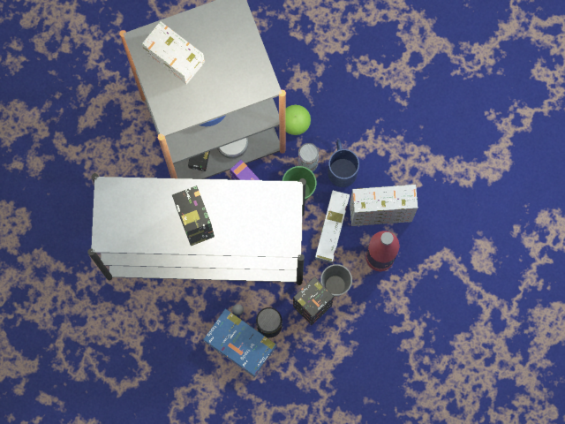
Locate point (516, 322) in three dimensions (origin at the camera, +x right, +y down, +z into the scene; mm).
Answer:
(615, 291, 4333)

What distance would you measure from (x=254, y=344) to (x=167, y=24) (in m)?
0.898

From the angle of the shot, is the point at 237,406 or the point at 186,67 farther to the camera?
the point at 237,406

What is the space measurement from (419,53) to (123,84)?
806mm

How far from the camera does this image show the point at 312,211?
14.399 ft

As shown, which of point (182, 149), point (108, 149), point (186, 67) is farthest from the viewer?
point (108, 149)

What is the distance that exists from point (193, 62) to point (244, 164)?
53.2 centimetres

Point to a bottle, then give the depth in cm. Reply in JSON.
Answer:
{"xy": [382, 251], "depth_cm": 414.2}

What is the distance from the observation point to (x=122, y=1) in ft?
14.752

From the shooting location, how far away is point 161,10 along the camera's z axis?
4492mm

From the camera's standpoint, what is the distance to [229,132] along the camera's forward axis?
411.2cm

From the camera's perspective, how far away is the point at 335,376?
4.308m

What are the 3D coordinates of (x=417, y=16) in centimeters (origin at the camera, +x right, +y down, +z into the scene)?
(36.6, -53.1, 448.8)

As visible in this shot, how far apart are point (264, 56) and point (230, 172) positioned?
0.510 m

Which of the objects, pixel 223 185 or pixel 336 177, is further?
pixel 336 177

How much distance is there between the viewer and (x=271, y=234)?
3955mm

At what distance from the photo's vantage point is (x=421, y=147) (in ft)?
14.504

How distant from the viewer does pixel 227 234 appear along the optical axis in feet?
12.975
